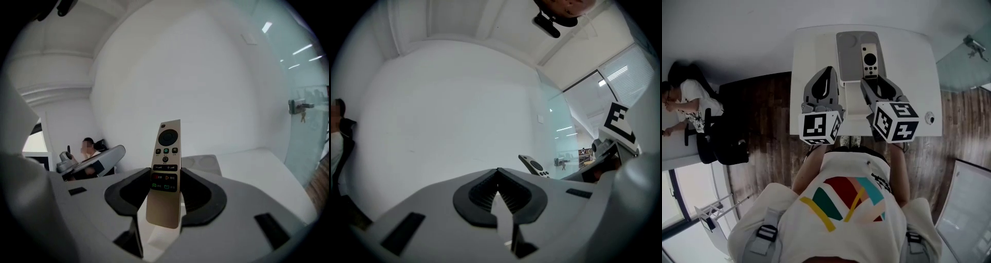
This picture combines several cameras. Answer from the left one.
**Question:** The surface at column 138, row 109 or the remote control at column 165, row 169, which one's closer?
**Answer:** The remote control at column 165, row 169.

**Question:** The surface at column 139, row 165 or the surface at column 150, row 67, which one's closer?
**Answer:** The surface at column 150, row 67.

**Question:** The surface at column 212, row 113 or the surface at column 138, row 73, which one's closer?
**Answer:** The surface at column 212, row 113.

